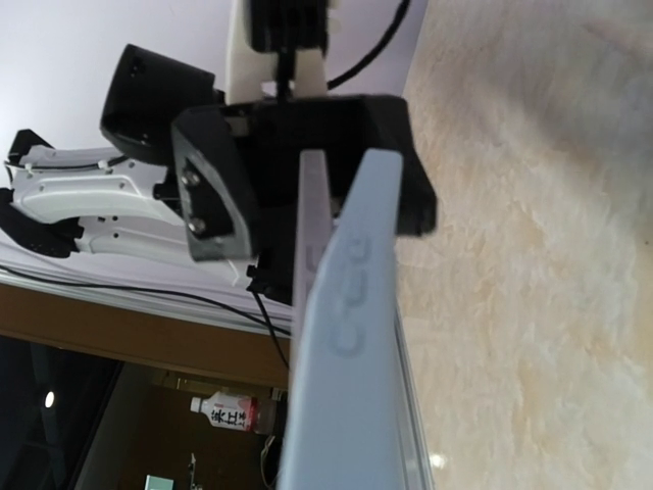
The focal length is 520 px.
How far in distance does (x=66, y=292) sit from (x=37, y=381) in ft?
15.50

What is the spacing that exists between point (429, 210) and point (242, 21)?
127 millimetres

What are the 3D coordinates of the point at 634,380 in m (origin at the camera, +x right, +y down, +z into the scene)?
(0.117, 0.051, 0.175)

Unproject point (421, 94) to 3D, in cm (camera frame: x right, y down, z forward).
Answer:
(11.5, -17.2, 57.6)

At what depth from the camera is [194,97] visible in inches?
11.68

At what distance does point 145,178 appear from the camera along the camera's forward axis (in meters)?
0.39

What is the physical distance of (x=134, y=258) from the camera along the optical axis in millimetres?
832

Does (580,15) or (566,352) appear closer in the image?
(566,352)

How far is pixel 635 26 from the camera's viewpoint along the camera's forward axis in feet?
0.67

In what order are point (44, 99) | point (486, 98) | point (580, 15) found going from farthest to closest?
1. point (44, 99)
2. point (486, 98)
3. point (580, 15)

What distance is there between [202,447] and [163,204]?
19.285 ft

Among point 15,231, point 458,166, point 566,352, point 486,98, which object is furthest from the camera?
point 15,231

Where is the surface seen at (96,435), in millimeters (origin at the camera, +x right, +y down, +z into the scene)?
(-2707, 2283, 5761)

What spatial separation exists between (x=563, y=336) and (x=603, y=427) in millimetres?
52

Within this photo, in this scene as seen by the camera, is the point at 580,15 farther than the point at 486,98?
No

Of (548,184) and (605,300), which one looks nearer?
(605,300)

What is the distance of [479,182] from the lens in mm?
365

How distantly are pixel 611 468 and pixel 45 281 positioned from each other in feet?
2.98

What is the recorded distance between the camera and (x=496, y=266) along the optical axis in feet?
1.03

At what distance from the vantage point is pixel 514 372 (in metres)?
0.27

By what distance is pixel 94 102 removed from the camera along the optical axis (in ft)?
2.33

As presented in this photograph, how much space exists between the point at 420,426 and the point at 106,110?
30.5cm

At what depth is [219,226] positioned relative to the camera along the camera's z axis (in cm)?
22.1
